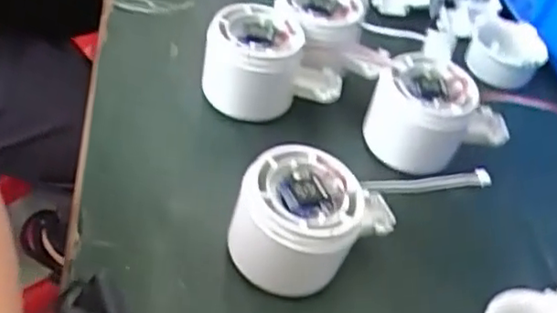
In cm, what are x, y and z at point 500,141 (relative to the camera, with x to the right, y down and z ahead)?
(13.9, -0.9, 40.8)

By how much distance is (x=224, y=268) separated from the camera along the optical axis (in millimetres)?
323

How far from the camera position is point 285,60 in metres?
0.375

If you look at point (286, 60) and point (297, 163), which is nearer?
point (297, 163)

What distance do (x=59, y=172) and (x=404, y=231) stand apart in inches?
16.54

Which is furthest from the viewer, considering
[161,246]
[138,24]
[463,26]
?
[463,26]

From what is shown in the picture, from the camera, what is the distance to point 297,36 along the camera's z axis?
39.4cm

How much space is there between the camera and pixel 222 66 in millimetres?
381

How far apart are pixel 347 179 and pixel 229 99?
13.1cm

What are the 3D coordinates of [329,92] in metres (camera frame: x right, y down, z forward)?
(0.032, -0.039, 0.400)

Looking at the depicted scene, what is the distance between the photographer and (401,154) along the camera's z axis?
1.304ft

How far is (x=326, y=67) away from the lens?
1.353 ft

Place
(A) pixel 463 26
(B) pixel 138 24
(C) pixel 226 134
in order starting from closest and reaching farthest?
1. (C) pixel 226 134
2. (B) pixel 138 24
3. (A) pixel 463 26

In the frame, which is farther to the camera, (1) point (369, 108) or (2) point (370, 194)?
(1) point (369, 108)

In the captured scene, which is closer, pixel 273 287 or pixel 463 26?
pixel 273 287

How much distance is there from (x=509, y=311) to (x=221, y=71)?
20.5 cm

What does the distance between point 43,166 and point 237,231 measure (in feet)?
1.334

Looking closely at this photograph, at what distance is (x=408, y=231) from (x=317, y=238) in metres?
0.072

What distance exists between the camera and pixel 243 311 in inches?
12.34

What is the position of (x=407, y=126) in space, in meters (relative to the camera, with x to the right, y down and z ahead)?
(0.072, -0.016, 0.361)

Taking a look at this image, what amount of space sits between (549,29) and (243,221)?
0.339 m

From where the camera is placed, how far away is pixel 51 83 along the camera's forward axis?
705 millimetres

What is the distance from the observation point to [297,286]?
1.019 feet
